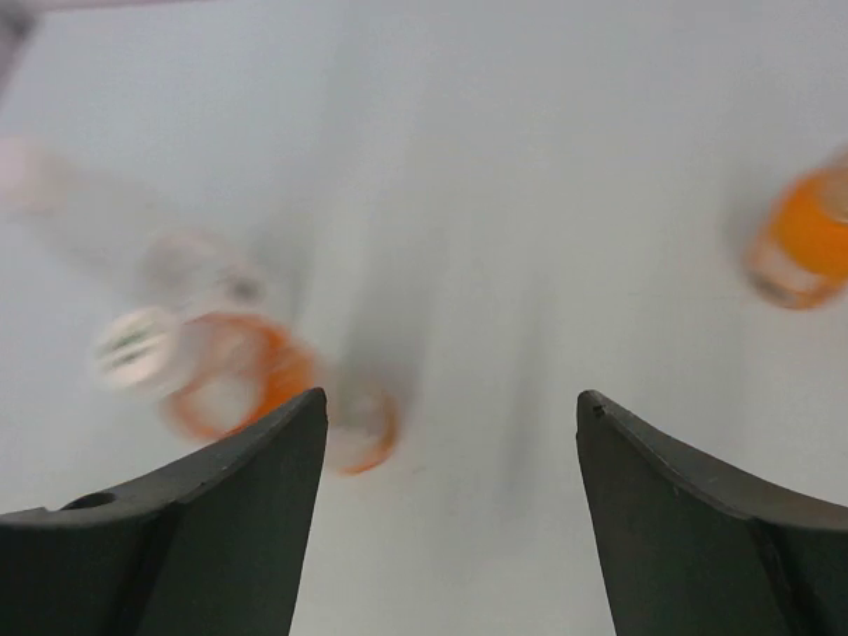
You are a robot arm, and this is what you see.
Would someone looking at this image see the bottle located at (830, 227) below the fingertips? Nope.
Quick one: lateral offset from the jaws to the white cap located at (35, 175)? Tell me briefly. Maybe 0.188 m left.
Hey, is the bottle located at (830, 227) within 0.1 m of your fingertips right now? nope
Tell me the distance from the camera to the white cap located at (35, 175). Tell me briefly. Looks like 0.244 m.
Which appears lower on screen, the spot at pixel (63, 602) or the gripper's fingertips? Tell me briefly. The spot at pixel (63, 602) is lower in the image.
